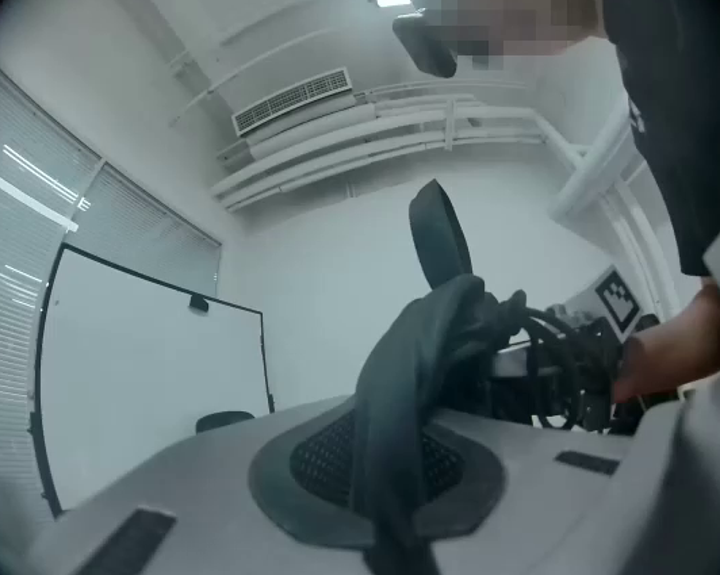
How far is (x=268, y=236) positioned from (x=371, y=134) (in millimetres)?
1267

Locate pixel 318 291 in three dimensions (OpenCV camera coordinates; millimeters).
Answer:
(-312, 30, 1532)

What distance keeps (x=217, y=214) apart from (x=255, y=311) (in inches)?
37.85

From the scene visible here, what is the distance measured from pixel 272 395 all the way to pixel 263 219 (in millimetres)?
1629

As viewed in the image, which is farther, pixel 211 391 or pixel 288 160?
pixel 288 160

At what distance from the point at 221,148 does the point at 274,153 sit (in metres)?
0.794

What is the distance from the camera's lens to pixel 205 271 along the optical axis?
137.8 centimetres

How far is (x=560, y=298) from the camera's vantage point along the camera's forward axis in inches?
43.17

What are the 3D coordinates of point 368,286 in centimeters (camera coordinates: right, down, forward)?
(6.2, -1.0, 145.4)

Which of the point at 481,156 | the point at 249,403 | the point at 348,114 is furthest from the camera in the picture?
the point at 481,156

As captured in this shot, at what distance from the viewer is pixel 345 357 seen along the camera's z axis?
4.372 ft

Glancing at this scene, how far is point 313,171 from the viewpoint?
156.4 centimetres

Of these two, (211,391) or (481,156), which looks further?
(481,156)

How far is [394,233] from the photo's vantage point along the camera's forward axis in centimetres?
154.4

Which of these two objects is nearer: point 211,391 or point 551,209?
point 211,391

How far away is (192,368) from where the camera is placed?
0.812 metres

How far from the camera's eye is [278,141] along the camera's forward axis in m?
1.320

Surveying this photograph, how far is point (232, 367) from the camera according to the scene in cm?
104.7

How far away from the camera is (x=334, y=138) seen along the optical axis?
132.2 cm

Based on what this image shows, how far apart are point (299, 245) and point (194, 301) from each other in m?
0.974

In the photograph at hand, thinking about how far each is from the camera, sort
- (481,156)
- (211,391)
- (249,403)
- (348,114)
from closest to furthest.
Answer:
(211,391) → (249,403) → (348,114) → (481,156)

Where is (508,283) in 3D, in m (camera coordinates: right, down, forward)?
(1.032, -0.036, 1.231)

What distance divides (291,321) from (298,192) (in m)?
1.292
